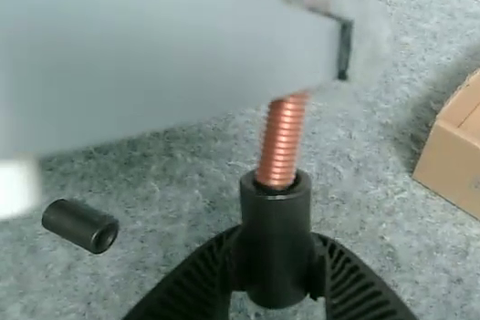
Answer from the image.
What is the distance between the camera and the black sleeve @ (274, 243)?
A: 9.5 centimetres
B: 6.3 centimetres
A
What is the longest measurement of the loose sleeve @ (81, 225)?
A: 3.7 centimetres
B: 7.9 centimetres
A
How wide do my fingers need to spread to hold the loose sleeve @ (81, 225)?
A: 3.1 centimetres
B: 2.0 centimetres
B
